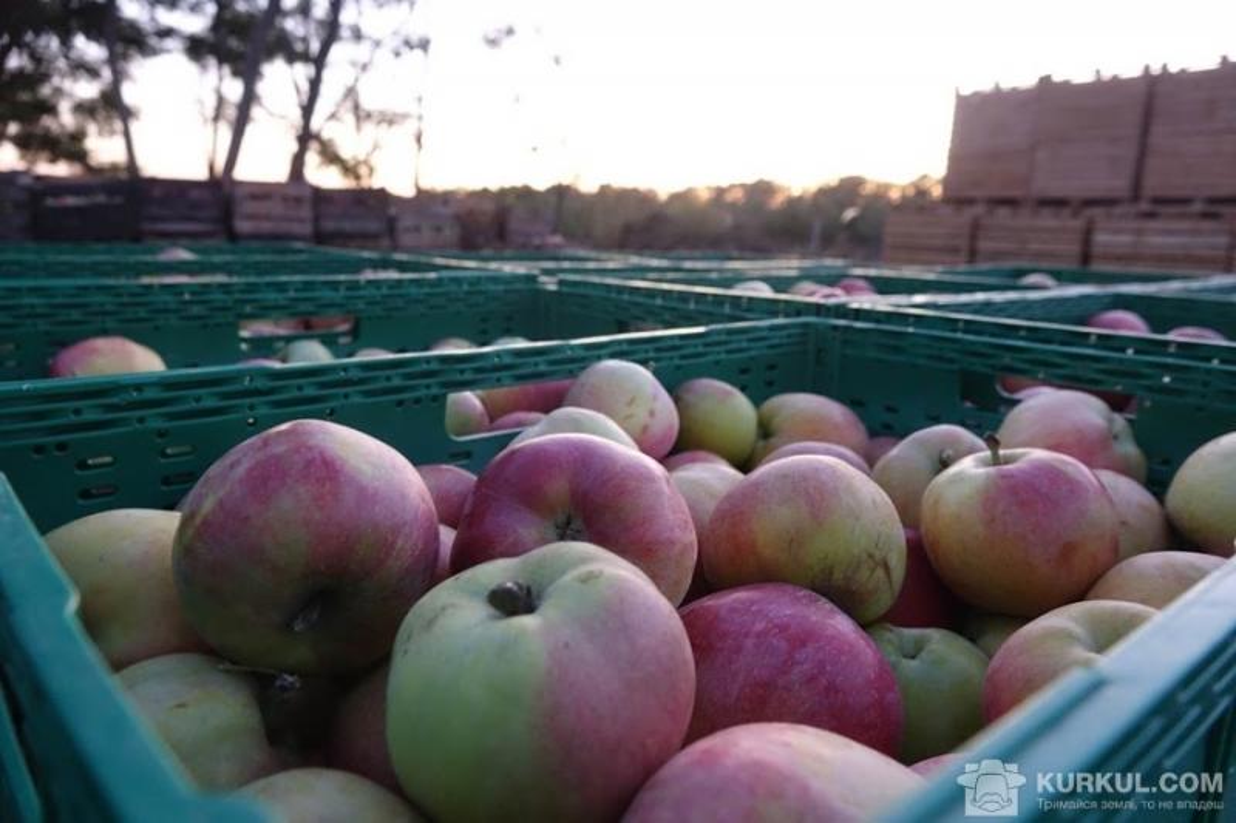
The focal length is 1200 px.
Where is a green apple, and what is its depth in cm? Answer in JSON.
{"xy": [933, 687], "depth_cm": 50.1}
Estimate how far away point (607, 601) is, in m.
0.431
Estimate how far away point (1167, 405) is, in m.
0.629
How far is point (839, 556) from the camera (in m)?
0.514
